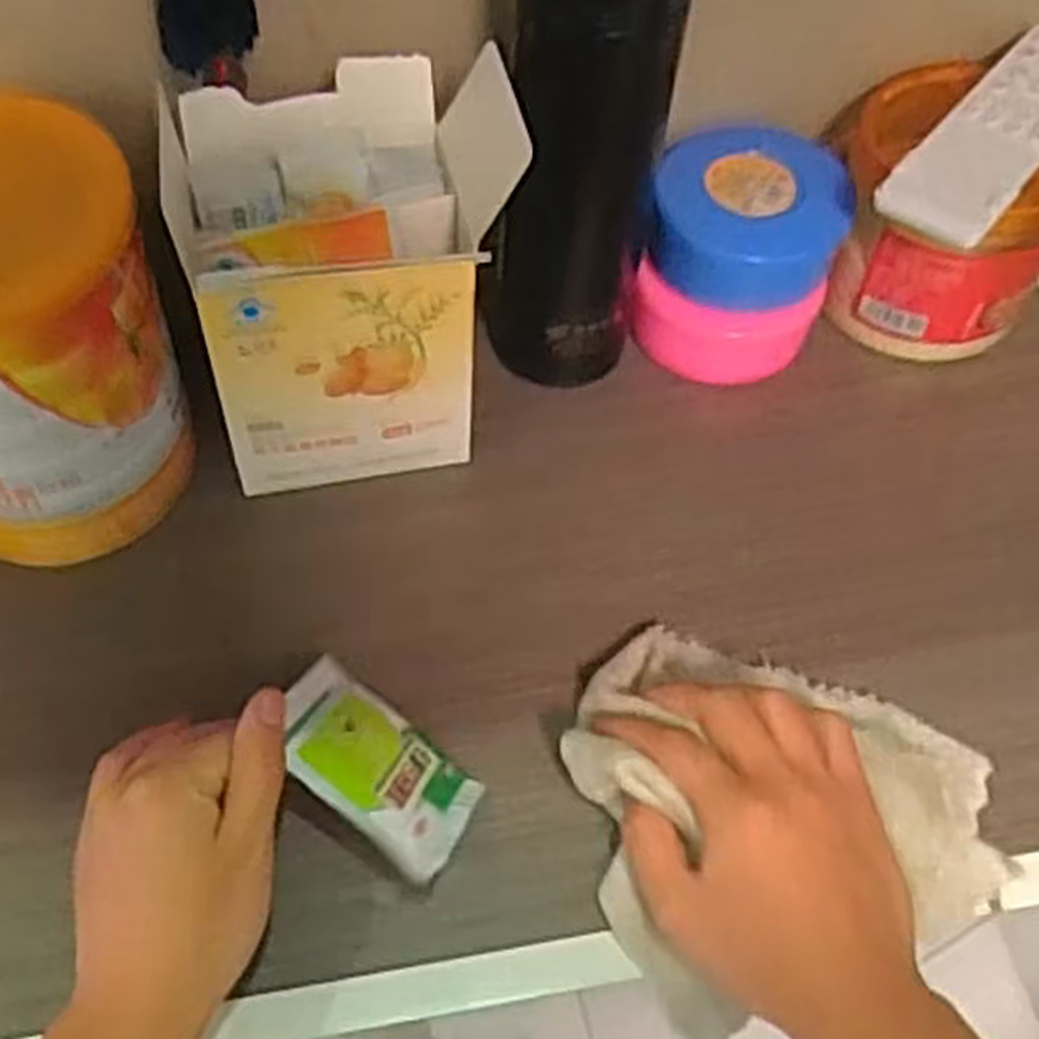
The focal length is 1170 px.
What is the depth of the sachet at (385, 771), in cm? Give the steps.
Edges: (285, 694), (458, 844)
Physical size ≈ 8.5 cm
Size in pixels = √((458 - 285)² + (844 - 694)²) = 229 px
Distance from the camera = focal length × physical size / size in pixels = 1170 × 8.5 / 229 = 43.4 cm
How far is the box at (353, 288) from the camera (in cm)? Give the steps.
Edges: (345, 56), (345, 483)
Physical size ≈ 18.2 cm
Size in pixels = 483 - 56 = 427 px
Distance from the camera = focal length × physical size / size in pixels = 1170 × 18.2 / 427 = 49.9 cm
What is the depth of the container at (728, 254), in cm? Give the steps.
Edges: (742, 124), (742, 384)
Physical size ≈ 12.2 cm
Size in pixels = 384 - 124 = 260 px
Distance from the camera = focal length × physical size / size in pixels = 1170 × 12.2 / 260 = 54.9 cm
